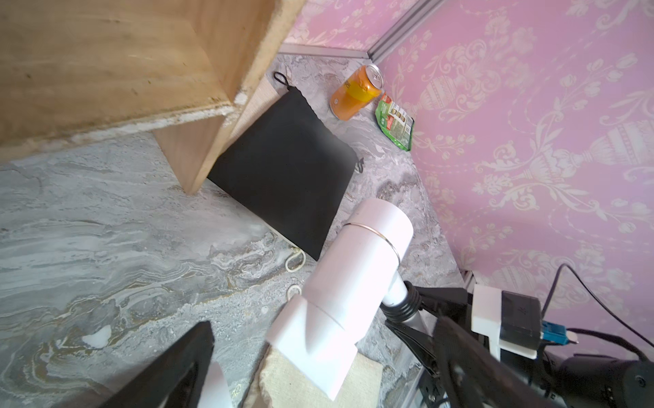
How far is the black fabric pouch located at column 284, row 170 from my fingertips?
1: 56.8 centimeters
2: 32.1 centimeters
Answer:
2
